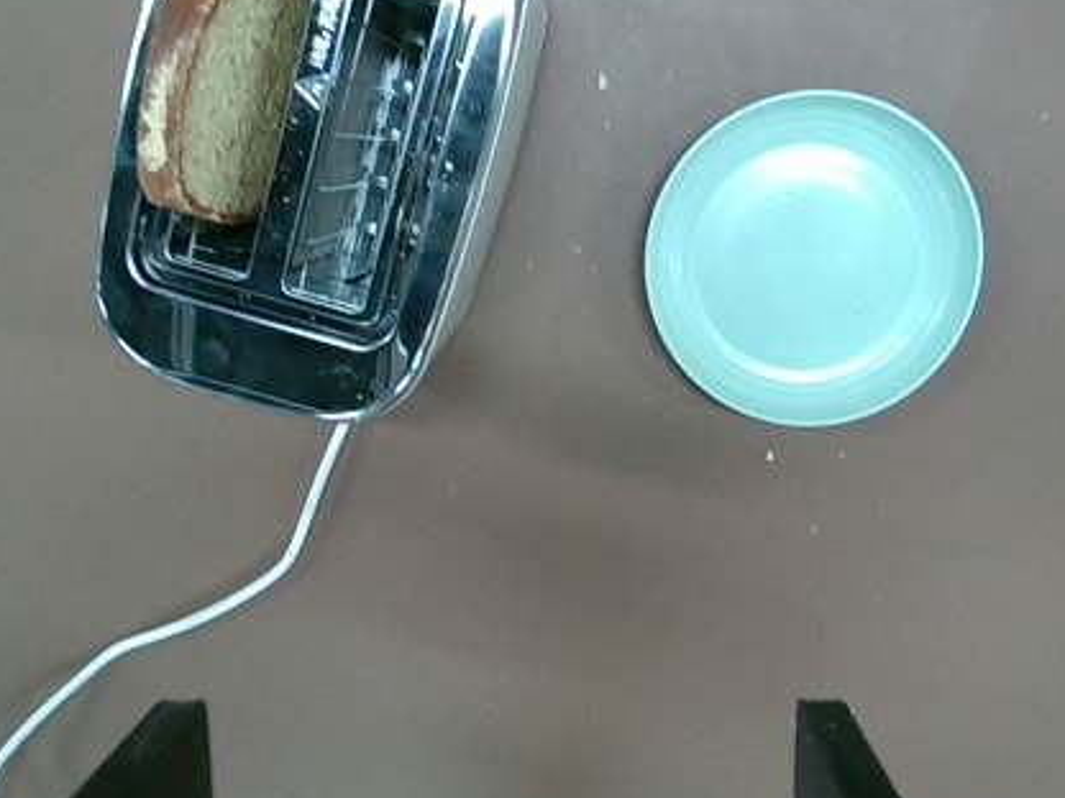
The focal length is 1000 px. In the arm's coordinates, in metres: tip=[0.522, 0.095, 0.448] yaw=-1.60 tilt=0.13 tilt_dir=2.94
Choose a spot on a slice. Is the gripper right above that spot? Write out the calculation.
Slice: at (229, 34)
Where the gripper would land: (569, 286)
Offset right in the image ≈ -0.124 m
Offset up in the image ≈ 0.133 m
Image right, in the arm's axes = (cos(yaw), sin(yaw)) = (cos(-1.60), sin(-1.60)) = (-0.029, -1.000)
Image up, in the arm's axes = (-sin(yaw), cos(yaw)) = (1.000, -0.029)
Move = offset right × image right + offset up × image up = -0.124 × (-0.029, -1.000) + 0.133 × (1.000, -0.029) = (0.137, 0.120) m
Target = tip + move = (0.522, 0.095) + (0.137, 0.120) = (0.659, 0.215) m
Distance to move = √(0.137² + 0.120²) = 0.182 m
Lined up (within 0.02 m)? 0.182 ≥ 0.02, so no
